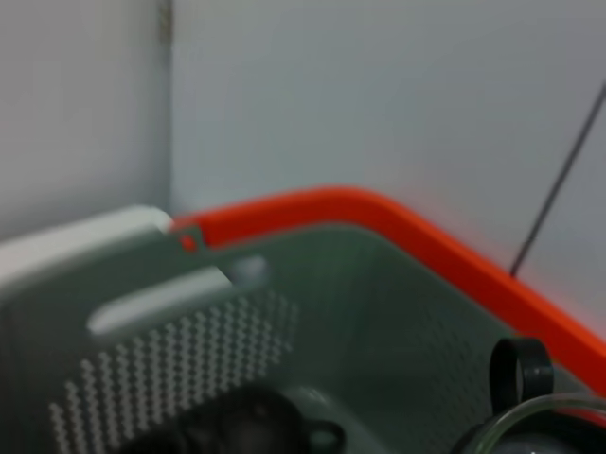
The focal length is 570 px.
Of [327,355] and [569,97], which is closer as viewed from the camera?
[569,97]

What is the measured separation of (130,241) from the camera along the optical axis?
11.87 inches

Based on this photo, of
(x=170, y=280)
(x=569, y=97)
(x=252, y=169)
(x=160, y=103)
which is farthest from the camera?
(x=160, y=103)

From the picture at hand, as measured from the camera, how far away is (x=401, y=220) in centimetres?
35.9

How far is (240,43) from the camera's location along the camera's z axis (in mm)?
466

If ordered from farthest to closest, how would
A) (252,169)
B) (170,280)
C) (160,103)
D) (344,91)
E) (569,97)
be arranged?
(160,103), (252,169), (344,91), (170,280), (569,97)

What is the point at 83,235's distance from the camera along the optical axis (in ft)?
1.971

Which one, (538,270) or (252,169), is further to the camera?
(252,169)

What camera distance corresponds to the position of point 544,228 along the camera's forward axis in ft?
0.996

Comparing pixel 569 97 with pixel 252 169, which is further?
pixel 252 169

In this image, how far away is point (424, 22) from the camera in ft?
1.078

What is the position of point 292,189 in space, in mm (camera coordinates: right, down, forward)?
(-14, -33, 473)

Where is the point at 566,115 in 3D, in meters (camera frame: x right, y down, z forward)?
(0.125, -0.055, 0.280)

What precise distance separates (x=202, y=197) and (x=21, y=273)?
1.113ft

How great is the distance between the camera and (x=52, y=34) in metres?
0.505

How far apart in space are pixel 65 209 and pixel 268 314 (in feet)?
1.089

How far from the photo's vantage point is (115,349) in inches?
13.09

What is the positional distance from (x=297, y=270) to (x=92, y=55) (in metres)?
0.309

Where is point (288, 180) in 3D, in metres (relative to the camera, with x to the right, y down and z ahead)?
(-0.017, -0.041, 0.473)

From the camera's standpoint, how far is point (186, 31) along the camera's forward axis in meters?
0.523

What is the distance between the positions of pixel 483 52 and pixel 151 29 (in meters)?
0.357

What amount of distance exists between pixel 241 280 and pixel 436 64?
18.2 cm

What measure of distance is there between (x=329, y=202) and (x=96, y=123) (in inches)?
12.73
